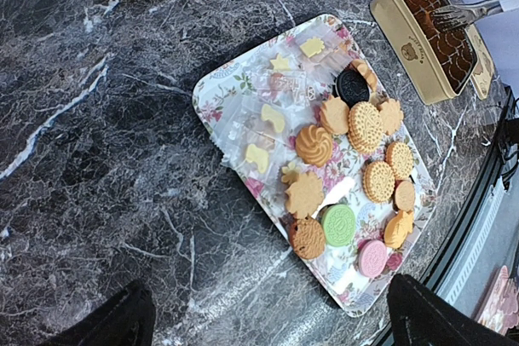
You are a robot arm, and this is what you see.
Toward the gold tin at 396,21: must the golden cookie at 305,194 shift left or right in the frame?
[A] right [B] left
[A]

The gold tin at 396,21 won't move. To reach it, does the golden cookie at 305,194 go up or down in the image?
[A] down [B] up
[B]

